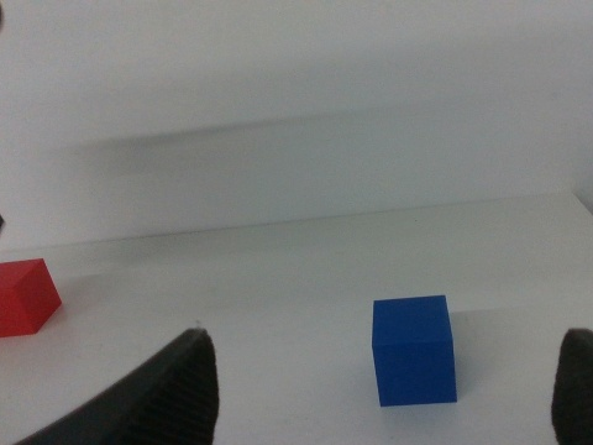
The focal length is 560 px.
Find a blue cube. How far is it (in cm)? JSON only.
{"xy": [414, 350], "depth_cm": 33.9}
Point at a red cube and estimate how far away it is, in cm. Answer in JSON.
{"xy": [10, 297], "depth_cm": 48.8}
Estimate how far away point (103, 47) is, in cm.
59.4
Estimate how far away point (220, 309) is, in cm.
50.4
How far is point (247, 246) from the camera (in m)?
0.619
